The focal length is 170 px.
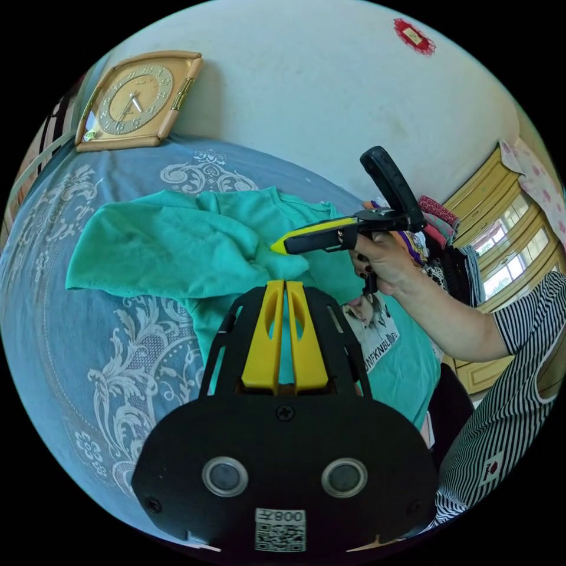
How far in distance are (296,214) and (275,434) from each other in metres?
0.51

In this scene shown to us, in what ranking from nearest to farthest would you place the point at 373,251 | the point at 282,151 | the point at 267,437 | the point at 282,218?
the point at 267,437 → the point at 373,251 → the point at 282,218 → the point at 282,151

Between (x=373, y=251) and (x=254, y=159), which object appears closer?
(x=373, y=251)

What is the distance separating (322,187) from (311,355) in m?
0.87

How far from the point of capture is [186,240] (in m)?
0.26

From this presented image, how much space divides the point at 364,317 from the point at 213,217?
1.442 ft

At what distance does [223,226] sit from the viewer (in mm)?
295

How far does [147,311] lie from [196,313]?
0.08 m

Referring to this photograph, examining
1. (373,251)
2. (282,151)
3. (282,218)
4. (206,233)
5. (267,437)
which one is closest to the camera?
(267,437)

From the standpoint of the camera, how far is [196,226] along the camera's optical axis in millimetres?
280

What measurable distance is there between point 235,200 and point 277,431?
453 millimetres

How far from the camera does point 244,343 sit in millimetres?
77

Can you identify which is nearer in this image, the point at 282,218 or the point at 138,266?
the point at 138,266

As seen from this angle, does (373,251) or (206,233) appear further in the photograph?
(206,233)

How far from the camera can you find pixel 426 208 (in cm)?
103.3

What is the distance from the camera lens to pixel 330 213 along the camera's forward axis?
603 mm

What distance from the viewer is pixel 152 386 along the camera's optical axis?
150 mm

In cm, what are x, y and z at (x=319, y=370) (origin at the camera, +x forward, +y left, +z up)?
(6.6, -1.5, -3.5)

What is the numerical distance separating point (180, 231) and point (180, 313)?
156mm

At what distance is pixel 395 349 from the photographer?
41.0cm

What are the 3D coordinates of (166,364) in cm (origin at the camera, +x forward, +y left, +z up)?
(17.4, 15.9, -10.1)

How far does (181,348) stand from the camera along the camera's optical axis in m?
0.19

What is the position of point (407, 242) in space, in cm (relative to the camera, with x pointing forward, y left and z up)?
(78.7, -70.5, 27.0)
